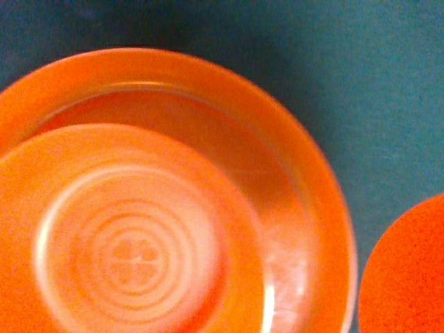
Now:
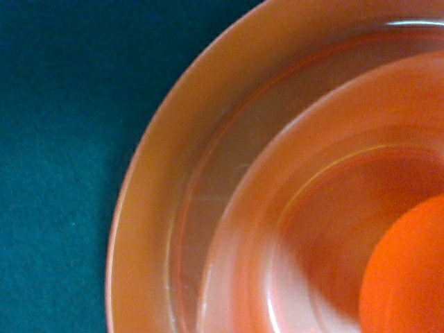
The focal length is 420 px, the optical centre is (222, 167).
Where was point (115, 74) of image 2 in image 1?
out of view
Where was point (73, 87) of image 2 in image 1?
out of view
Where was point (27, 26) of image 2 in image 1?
out of view
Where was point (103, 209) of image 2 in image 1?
out of view
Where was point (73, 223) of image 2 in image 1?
out of view
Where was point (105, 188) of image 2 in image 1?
out of view
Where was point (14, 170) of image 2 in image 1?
out of view
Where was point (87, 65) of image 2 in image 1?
out of view
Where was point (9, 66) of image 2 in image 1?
out of view
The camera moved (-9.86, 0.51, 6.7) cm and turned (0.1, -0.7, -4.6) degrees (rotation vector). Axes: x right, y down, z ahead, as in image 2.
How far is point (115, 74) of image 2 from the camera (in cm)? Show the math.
Match in image 1: out of view, so can't triangulate
Estimated depth ≈ 13.9 cm
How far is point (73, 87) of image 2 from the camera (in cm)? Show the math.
Match in image 1: out of view, so can't triangulate
Estimated depth ≈ 14.0 cm
